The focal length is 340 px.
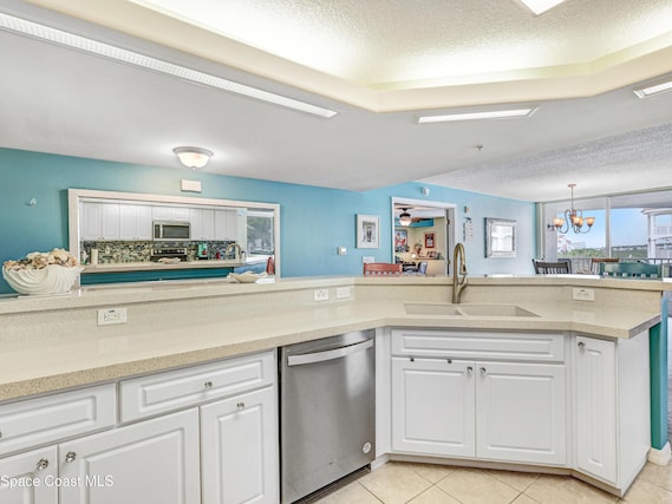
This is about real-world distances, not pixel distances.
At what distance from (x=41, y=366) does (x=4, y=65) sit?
1459 mm

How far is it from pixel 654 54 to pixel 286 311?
2418 mm

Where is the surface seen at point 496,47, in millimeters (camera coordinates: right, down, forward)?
(901, -1146, 1934)

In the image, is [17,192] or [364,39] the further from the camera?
[17,192]

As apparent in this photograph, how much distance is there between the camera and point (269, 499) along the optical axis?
62.3 inches

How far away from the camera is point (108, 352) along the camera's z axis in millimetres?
1333

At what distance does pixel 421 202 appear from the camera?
19.4 feet

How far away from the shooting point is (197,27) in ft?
5.00

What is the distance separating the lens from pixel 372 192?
17.5ft

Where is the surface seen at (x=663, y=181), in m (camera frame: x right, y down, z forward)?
(5.53, -1.20, 5.87)

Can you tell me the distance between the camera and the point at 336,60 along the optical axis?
2.03 metres

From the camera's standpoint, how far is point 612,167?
4.91 meters

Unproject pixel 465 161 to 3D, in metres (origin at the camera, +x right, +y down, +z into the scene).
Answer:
(1.31, -0.92, 3.48)

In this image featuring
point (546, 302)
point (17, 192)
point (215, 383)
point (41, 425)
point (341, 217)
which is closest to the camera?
point (41, 425)

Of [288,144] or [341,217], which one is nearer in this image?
[288,144]

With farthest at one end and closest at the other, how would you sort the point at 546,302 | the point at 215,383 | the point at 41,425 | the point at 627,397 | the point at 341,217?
the point at 341,217
the point at 546,302
the point at 627,397
the point at 215,383
the point at 41,425

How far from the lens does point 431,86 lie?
2.14 meters

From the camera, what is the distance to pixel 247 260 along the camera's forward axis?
14.1ft

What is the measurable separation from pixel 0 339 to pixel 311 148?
2321 millimetres

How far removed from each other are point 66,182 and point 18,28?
7.27ft

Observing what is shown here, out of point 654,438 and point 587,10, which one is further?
point 654,438

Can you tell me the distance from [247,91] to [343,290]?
1512mm

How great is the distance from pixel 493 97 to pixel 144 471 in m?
2.49
